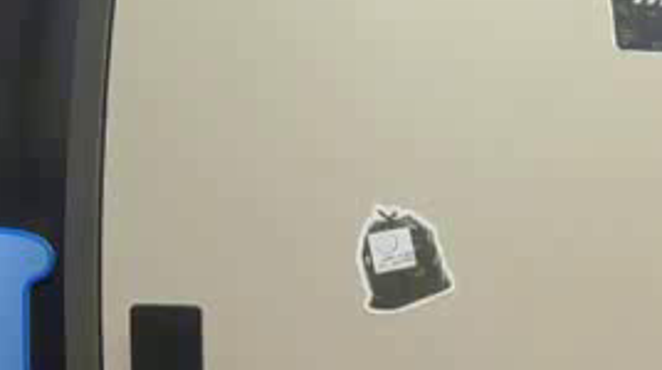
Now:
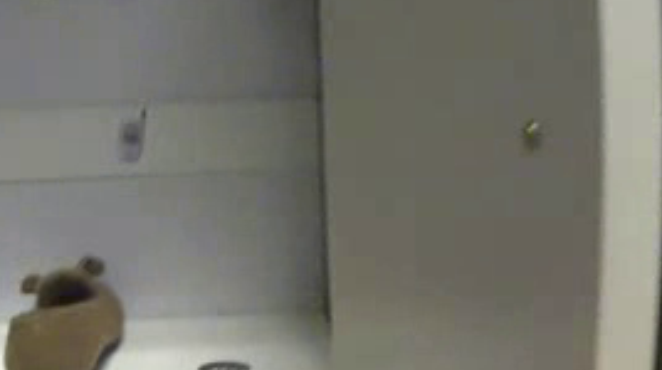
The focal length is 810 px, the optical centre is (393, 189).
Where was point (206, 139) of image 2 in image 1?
hidden
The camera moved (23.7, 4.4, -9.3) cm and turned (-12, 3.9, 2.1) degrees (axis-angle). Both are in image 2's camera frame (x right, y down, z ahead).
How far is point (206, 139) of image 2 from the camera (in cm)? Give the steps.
Match in image 1: hidden, so can't triangulate
Depth by eye ≈ 76.3 cm
